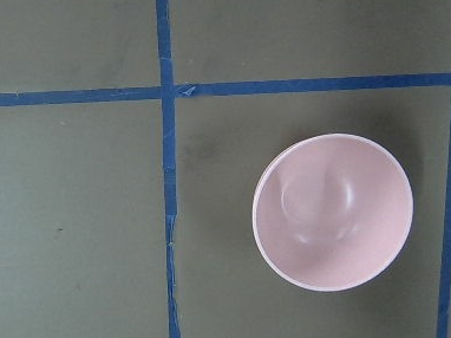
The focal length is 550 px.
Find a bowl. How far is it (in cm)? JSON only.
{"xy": [333, 200], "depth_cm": 45.2}
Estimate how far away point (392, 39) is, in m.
0.433
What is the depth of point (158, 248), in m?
0.459
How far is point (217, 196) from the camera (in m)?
0.454
